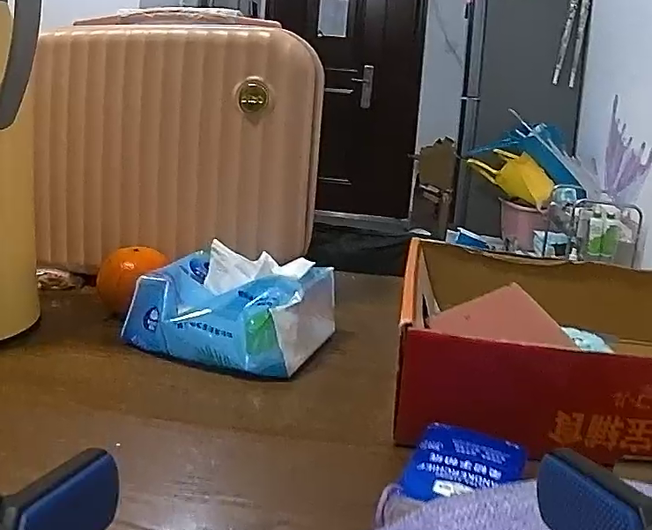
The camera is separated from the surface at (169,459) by 1.1 ft.
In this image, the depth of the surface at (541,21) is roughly 9.3 ft.
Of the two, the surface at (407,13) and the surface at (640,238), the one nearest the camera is the surface at (640,238).
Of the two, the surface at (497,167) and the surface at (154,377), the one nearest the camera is the surface at (154,377).
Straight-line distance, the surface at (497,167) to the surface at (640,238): 3.2 ft.
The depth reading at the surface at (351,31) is 15.0 ft.
